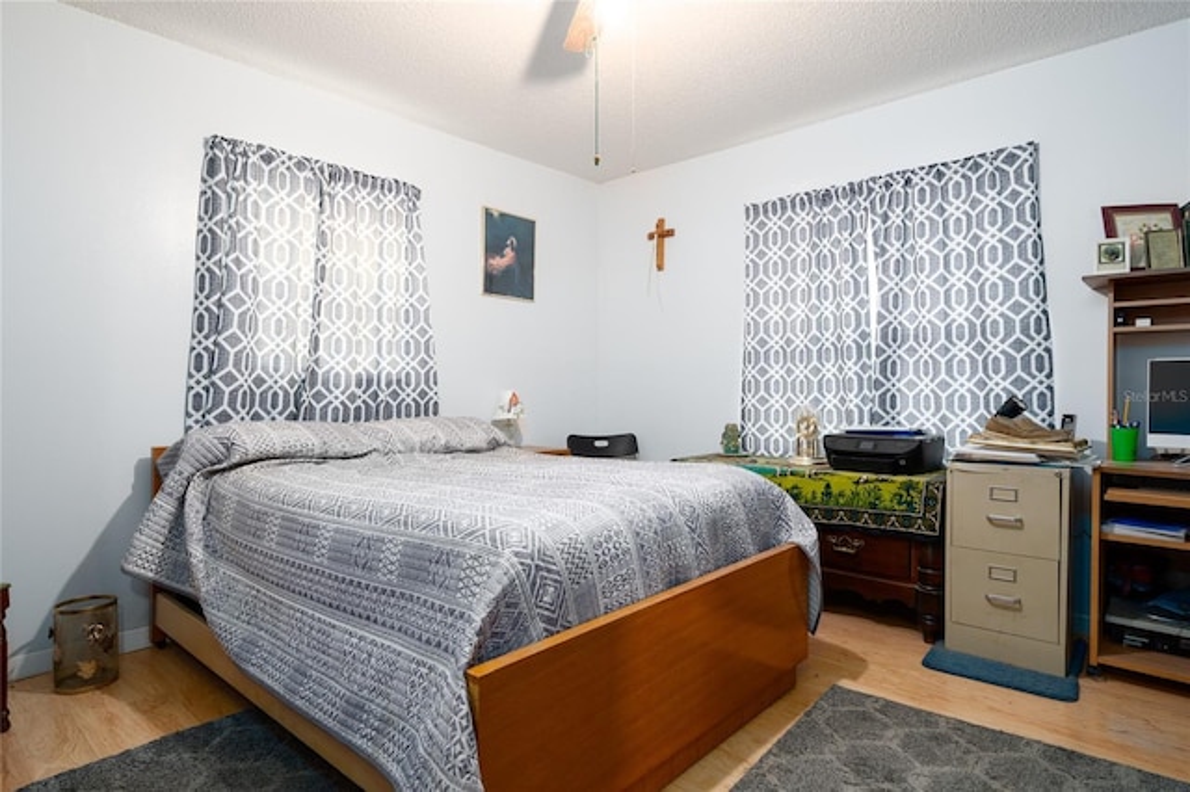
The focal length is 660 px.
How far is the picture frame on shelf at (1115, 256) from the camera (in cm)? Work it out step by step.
Endpoints: (1113, 238), (1113, 273)
Physical size: about 13.7 cm
Size in pixels = 273 - 238 = 35 px
Distance from the camera = focal length * physical size / size in pixels = 660 * 13.7 / 35 = 258.3 cm
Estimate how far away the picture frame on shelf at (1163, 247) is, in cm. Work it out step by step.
Endpoints: (1164, 229), (1164, 270)
Physical size: about 15.3 cm
Size in pixels = 270 - 229 = 41 px
Distance from the camera = focal length * physical size / size in pixels = 660 * 15.3 / 41 = 246.3 cm
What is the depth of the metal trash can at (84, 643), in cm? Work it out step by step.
Endpoints: (84, 596), (84, 691)
Physical size: about 33.6 cm
Size in pixels = 691 - 596 = 95 px
Distance from the camera = focal length * physical size / size in pixels = 660 * 33.6 / 95 = 233.4 cm
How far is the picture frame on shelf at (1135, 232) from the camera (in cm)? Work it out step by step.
Endpoints: (1102, 225), (1180, 225)
Physical size: about 30.9 cm
Size in pixels = 1180 - 1102 = 78 px
Distance from the camera = focal length * physical size / size in pixels = 660 * 30.9 / 78 = 261.5 cm
